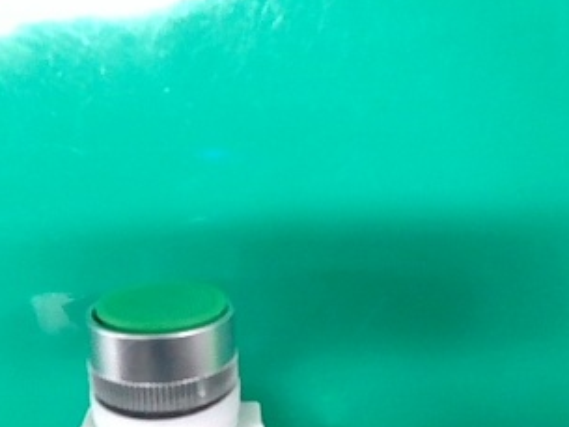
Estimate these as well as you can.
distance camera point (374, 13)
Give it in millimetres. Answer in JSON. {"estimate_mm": 158}
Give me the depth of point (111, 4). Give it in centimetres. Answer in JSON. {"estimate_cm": 15.4}
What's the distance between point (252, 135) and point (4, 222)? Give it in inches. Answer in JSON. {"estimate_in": 2.3}
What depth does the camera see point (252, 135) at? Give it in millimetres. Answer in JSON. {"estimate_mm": 160}
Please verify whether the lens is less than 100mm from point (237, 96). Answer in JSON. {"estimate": false}
